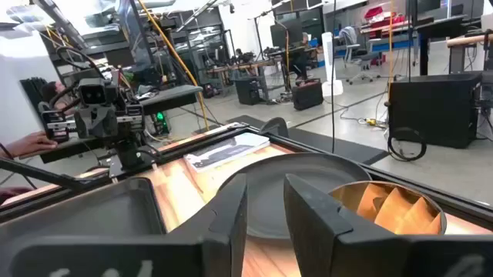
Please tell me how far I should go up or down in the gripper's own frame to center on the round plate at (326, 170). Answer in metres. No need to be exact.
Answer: Move 0.18 metres down.
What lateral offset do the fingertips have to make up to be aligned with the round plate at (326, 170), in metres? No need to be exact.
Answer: Estimate: 0.15 metres to the right.
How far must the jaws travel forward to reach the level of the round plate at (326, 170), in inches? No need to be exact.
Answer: About 14 inches, forward only.
